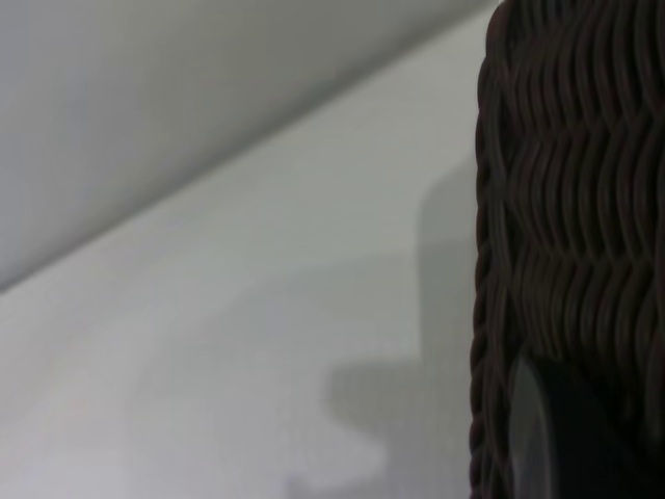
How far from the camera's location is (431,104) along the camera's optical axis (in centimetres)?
34.1

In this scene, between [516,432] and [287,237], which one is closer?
[516,432]

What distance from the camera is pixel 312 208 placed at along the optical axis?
0.336 m

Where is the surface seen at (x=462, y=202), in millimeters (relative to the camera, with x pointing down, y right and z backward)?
(-28, 62, -322)

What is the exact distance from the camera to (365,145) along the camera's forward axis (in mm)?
342

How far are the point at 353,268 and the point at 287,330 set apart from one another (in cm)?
4.6

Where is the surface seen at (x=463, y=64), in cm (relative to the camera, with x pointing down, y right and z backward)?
(-10.3, 6.7, -34.4)

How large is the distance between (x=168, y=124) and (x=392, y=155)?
0.120 m

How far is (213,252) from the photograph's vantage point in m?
0.339

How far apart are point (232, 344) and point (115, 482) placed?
0.282 ft

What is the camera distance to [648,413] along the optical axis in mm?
103

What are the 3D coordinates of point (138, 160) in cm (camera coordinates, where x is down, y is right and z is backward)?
(-5.3, -11.0, -35.0)

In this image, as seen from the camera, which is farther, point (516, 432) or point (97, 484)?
point (97, 484)

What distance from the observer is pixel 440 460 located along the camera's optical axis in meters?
0.291

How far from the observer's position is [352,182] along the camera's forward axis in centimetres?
33.6

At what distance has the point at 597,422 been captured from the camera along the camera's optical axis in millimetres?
101

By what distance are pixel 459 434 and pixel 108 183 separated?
0.227m

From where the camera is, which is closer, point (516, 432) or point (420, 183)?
point (516, 432)

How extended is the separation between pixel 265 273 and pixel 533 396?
0.754 ft

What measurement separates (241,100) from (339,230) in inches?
3.54

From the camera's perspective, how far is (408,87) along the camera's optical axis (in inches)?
13.66
